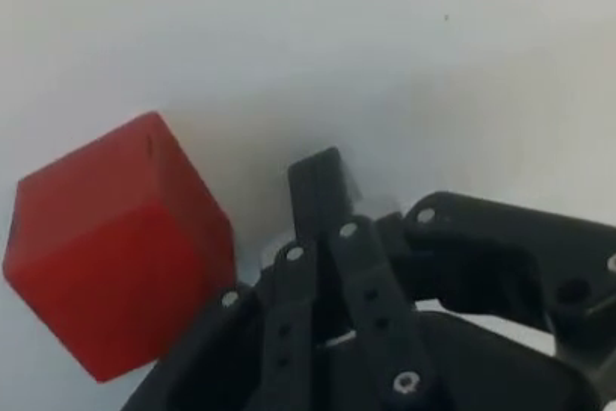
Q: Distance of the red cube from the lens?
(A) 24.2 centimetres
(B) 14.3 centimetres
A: A
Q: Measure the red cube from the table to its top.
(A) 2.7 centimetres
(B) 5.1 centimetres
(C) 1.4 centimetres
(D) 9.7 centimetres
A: B
